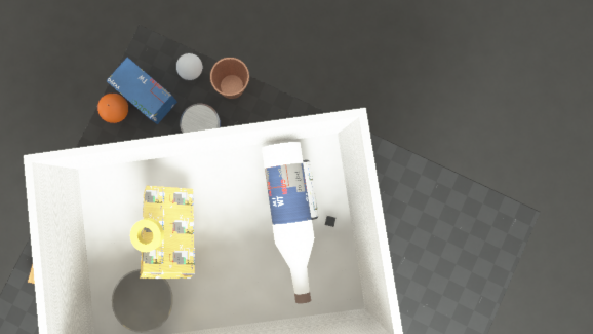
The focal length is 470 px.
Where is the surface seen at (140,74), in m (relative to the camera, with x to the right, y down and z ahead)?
(-0.325, -0.192, 0.942)

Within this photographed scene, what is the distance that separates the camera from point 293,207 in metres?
0.887

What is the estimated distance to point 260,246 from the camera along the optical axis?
1012 mm

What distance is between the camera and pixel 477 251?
3.460ft

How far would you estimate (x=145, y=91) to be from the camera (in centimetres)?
94.0

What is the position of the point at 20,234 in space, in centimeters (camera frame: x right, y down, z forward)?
(-103.0, 25.5, 165.8)

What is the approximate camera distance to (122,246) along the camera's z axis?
986 mm

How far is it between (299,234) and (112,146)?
1.225ft

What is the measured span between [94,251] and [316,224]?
18.95 inches

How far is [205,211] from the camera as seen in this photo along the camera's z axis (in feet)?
3.301

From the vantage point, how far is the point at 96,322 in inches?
38.26

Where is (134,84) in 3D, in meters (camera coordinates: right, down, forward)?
(-0.335, -0.170, 0.939)

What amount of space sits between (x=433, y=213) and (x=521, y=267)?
0.951m

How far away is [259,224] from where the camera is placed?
3.329ft

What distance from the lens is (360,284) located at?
102.6 centimetres

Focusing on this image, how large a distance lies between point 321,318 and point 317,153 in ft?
1.115

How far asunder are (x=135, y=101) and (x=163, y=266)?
339 millimetres
